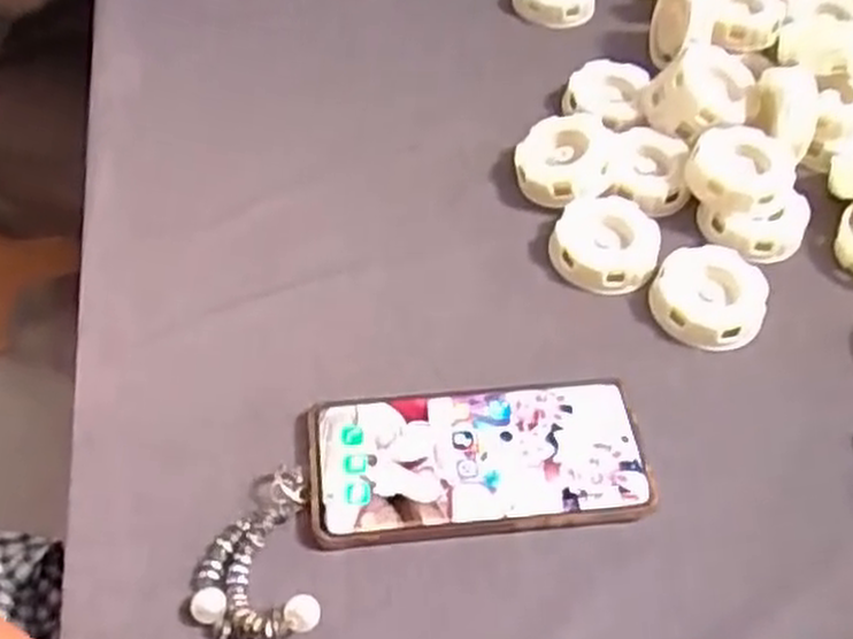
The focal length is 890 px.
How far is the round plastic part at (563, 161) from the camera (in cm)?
55.7
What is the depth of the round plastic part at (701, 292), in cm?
51.0
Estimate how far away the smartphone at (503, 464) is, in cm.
43.7
